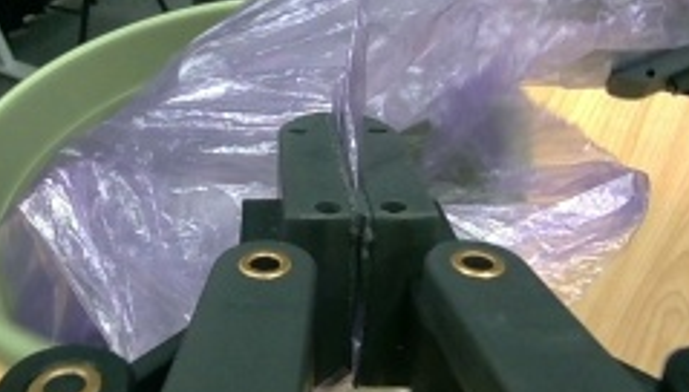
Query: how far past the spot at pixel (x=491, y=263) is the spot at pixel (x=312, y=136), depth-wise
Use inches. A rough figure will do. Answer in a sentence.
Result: Depth-wise, the spot at pixel (x=312, y=136) exceeds the spot at pixel (x=491, y=263) by 1 in.
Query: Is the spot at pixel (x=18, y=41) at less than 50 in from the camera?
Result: no
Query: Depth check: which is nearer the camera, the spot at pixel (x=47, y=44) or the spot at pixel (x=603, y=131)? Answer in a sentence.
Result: When the spot at pixel (x=47, y=44) and the spot at pixel (x=603, y=131) are compared by distance to the camera, the closer is the spot at pixel (x=603, y=131).
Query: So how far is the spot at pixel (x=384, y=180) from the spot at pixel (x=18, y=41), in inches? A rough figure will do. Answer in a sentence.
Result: Measured in 3D, the distance from the spot at pixel (x=384, y=180) to the spot at pixel (x=18, y=41) is 93 in.
